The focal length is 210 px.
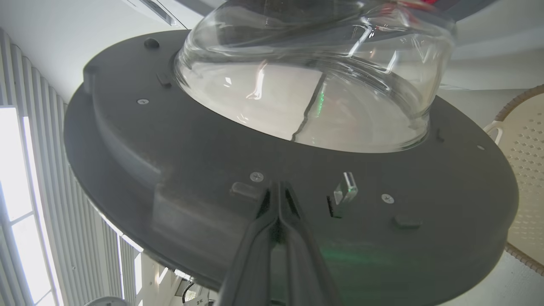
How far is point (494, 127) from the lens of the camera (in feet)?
1.520

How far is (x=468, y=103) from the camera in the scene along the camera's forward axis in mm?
548

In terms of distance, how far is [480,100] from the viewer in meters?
0.515
